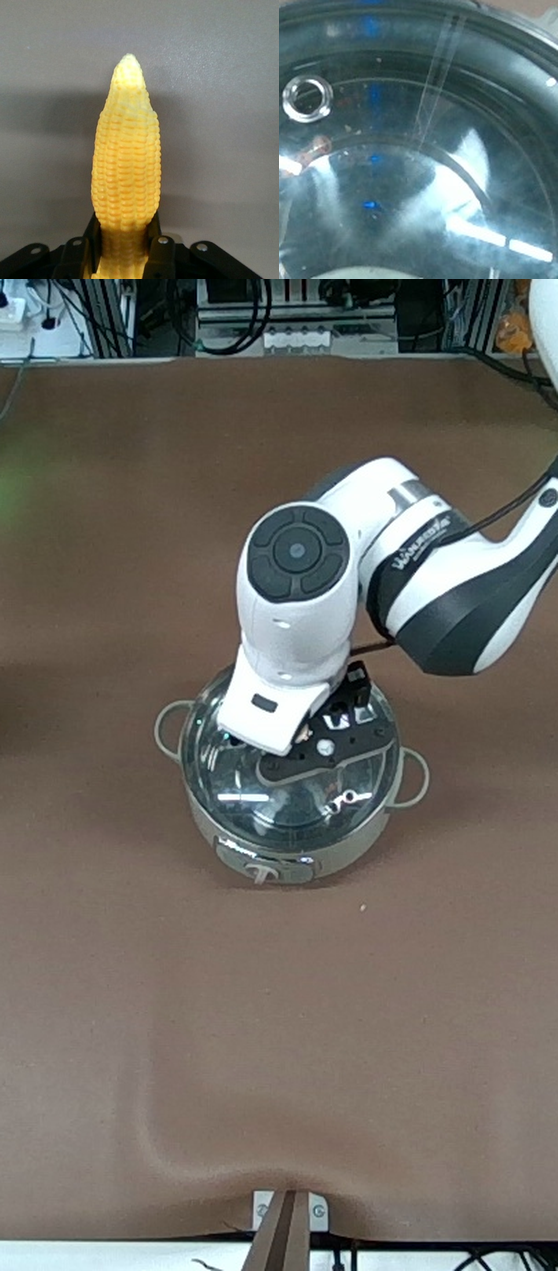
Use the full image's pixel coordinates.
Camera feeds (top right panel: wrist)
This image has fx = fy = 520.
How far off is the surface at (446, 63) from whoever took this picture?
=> about 19.8 cm
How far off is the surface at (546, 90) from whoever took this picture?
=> about 19.2 cm
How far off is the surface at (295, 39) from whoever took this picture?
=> about 18.1 cm
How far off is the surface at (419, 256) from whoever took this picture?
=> about 26.8 cm
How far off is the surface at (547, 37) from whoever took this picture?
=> about 18.2 cm
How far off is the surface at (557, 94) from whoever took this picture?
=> about 19.2 cm
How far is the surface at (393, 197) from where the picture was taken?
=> about 26.6 cm
